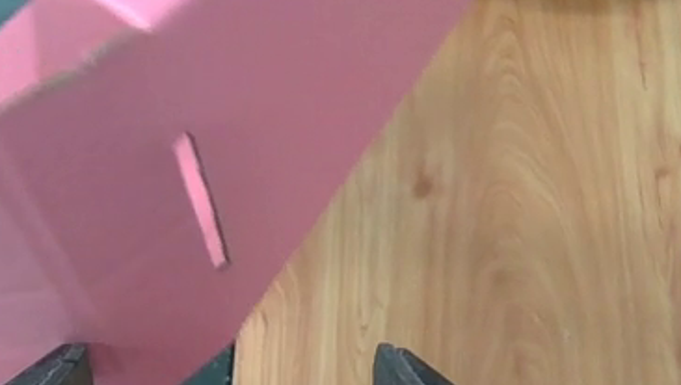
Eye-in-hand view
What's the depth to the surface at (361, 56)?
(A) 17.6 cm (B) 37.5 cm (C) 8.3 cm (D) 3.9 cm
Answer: (A)
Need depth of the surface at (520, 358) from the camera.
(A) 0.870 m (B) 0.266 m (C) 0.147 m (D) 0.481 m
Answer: (D)
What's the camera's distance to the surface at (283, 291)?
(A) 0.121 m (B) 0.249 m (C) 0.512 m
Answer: (C)
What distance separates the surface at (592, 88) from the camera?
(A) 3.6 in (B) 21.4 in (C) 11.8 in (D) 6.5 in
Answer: (B)
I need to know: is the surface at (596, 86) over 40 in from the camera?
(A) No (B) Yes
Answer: (A)
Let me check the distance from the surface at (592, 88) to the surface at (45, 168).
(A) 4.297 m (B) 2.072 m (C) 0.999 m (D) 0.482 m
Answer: (D)
